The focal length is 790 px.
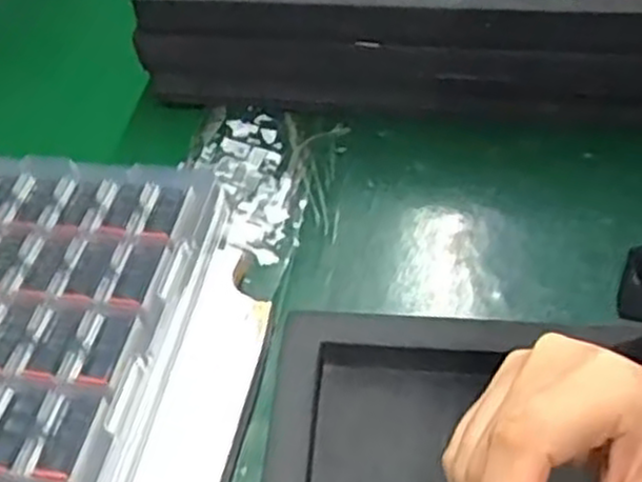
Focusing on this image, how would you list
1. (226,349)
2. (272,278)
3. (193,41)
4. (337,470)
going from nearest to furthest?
(337,470) → (226,349) → (272,278) → (193,41)

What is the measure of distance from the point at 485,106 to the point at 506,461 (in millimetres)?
347

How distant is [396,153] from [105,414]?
0.878ft

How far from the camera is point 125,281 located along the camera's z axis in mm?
432

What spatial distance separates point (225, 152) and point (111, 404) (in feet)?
0.749

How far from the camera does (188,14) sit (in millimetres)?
528

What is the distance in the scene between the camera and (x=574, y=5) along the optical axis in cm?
49.4

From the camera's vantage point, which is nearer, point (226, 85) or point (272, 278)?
point (272, 278)

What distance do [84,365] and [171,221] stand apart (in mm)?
98

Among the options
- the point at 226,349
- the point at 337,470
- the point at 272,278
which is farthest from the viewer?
the point at 272,278

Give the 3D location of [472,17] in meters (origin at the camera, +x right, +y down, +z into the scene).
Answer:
(0.098, -0.144, 0.496)

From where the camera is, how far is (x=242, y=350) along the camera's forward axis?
0.436m

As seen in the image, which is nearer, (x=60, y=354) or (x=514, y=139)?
(x=60, y=354)

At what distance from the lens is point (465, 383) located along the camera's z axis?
41.7 centimetres

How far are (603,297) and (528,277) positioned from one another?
4.3 centimetres

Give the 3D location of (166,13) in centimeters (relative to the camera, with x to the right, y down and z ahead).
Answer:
(-10.7, -15.8, 53.2)

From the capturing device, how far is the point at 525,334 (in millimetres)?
409

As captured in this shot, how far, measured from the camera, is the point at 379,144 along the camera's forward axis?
0.552m

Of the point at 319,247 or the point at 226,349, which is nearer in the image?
the point at 226,349

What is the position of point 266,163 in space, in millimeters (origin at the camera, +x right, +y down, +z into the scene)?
(-38, -55, 553)

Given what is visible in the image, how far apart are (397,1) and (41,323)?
29.1 centimetres

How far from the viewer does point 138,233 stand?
17.97 inches

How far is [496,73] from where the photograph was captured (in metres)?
0.524
